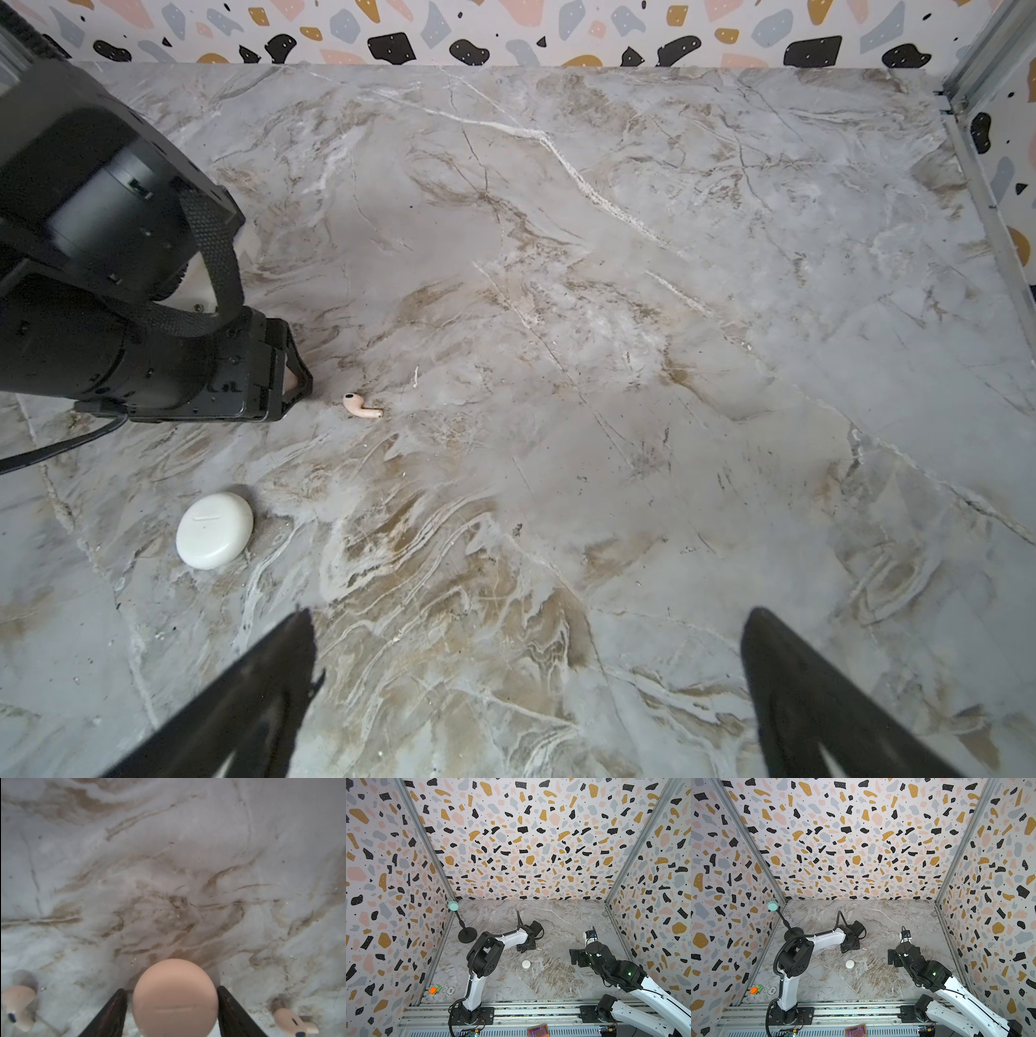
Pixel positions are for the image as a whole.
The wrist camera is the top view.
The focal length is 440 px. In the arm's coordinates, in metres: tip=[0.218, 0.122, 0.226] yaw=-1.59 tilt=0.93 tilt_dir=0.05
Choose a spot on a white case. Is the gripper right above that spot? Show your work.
White case: pixel (215, 530)
Spot straight below the gripper: (554, 623)
Gap right in the image: about -0.237 m
Gap up in the image: about 0.055 m
Image right, in the arm's axes = (cos(yaw), sin(yaw)) = (cos(-1.59), sin(-1.59)) = (-0.019, -1.000)
Image up, in the arm's axes = (-sin(yaw), cos(yaw)) = (1.000, -0.019)
Move = gap right * image right + gap up * image up = -0.237 * (-0.019, -1.000) + 0.055 * (1.000, -0.019) = (0.060, 0.236) m
New position = tip + move = (0.218, 0.122) + (0.060, 0.236) = (0.278, 0.358) m
Length of the move = sqrt(0.060^2 + 0.236^2) = 0.244 m
Lined up (within 0.02 m)? 0.244 >= 0.02, so no
